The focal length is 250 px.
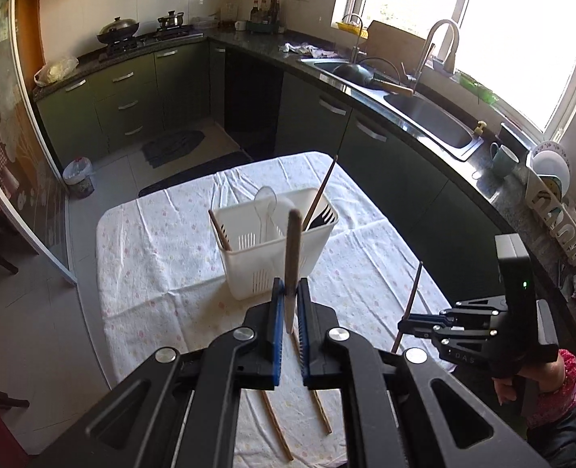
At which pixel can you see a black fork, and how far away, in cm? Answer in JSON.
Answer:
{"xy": [325, 216], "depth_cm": 31.5}

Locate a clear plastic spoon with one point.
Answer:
[265,203]

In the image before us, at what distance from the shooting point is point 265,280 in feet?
1.135

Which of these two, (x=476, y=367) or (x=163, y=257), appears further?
(x=163, y=257)

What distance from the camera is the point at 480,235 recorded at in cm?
58.1

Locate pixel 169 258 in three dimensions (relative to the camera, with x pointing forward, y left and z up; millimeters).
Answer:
(408, 212, -44)

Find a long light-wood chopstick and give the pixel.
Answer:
(292, 252)

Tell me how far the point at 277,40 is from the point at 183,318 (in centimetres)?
158.7

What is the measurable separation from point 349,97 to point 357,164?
0.820 feet

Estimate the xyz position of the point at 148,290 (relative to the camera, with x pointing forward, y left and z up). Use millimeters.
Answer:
(367, 236, -97)

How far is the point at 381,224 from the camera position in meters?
0.516

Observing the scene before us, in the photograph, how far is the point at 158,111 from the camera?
1.502m

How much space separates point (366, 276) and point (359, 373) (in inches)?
15.65

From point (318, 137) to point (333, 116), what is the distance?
0.453 feet

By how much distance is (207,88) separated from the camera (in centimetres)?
160.6

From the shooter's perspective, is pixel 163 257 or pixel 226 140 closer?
pixel 163 257

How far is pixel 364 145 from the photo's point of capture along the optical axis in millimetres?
808

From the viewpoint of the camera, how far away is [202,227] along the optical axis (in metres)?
0.456

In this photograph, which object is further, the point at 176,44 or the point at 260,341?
the point at 176,44

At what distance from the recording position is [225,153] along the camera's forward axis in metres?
1.674
